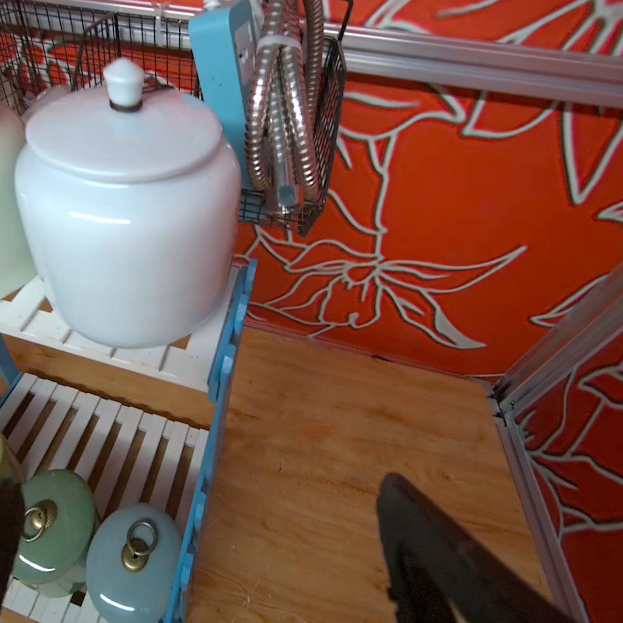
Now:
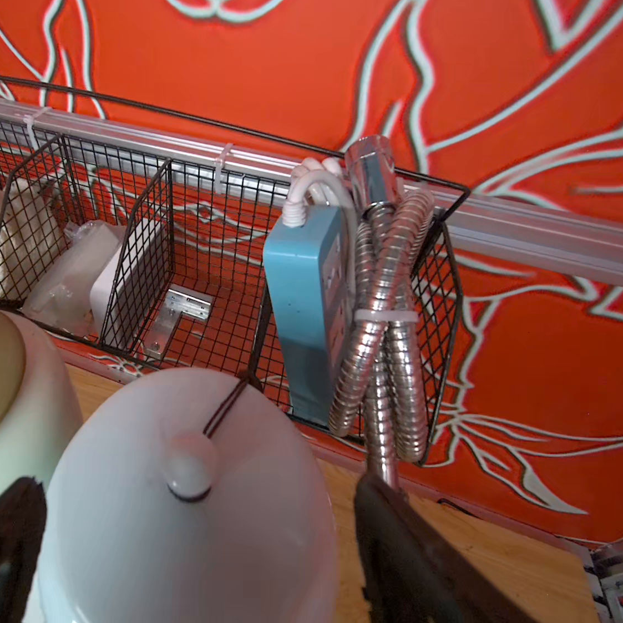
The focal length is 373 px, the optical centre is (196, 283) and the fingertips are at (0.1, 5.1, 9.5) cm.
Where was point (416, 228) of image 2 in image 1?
out of view
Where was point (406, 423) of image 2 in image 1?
[298, 144]
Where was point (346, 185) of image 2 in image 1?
out of view
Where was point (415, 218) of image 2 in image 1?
out of view
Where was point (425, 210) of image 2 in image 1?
out of view
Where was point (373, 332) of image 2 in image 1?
[268, 55]
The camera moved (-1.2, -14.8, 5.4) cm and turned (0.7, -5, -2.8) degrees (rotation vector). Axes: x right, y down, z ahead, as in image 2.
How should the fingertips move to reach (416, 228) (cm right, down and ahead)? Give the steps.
Match in image 1: out of view, so can't triangulate
Depth by eye ≈ 17.8 cm
Right of the camera ≈ 10.6 cm
Down from the camera ≈ -2.4 cm
From the fingertips = (right, down, depth) - fingertips = (10.6, -2.4, 17.8) - (0.1, 5.1, 9.5) = (10.5, -7.5, 8.3) cm
Between the fingers? no
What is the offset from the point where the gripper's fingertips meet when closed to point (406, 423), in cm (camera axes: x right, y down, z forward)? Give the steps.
Match in image 1: (298, 144)
Lens distortion: small, but non-square pixels can throw off triangulation
Depth by eye ≈ 18.2 cm
Right of the camera ≈ 10.3 cm
Down from the camera ≈ 6.4 cm
From the fingertips = (right, down, depth) - fingertips = (10.3, 6.4, 18.2) - (0.1, 5.1, 9.5) = (10.2, 1.3, 8.7) cm
Between the fingers? no
